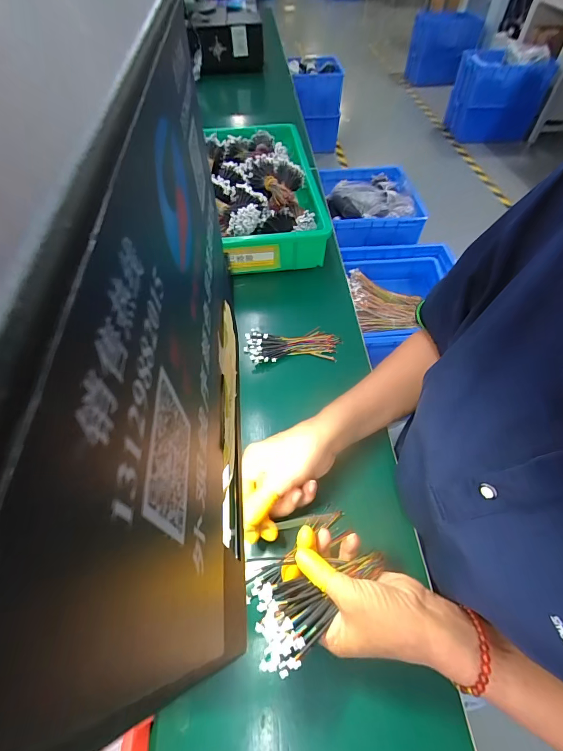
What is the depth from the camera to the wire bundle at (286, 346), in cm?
48.3
